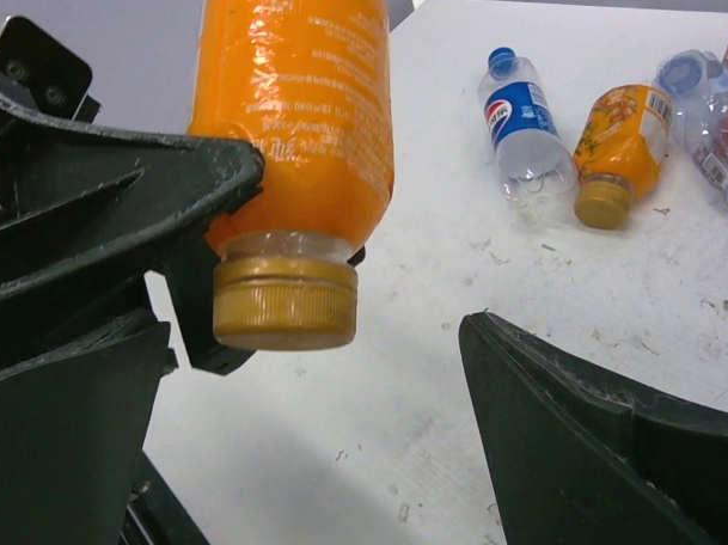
Query: Along the viewing direction, how far away is the bottle at pixel [619, 151]? No need to be exact.
Result: around 402 mm
Query: Along the viewing direction, how far away is the gold cap at pixel [286, 297]? No need to be exact.
Result: around 127 mm
Query: What is the lateral distance, with direction, from the gripper tips to the bottle at pixel [619, 151]? No need to be exact.
Result: 236 mm to the right
Query: Sideways, where's the gold cap at pixel [286, 297] compared to the fingertips? No need to be exact.
Result: 6 mm to the left
